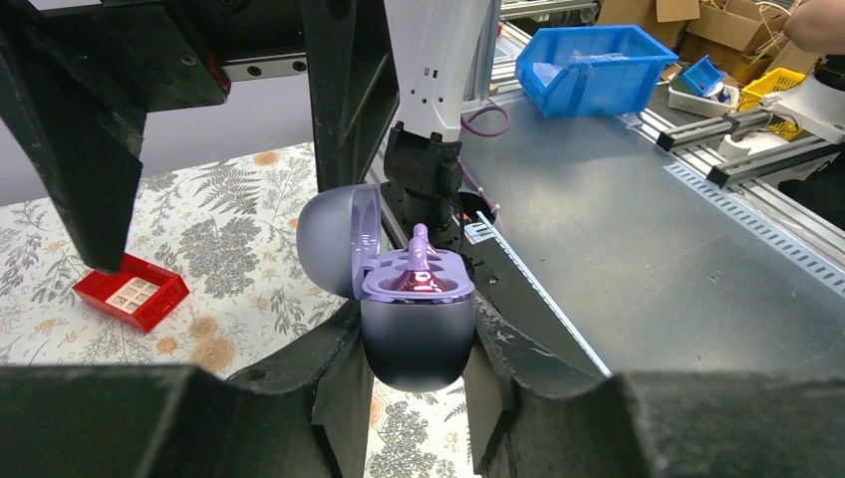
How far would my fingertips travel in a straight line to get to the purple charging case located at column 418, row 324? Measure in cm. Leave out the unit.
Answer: 5.3
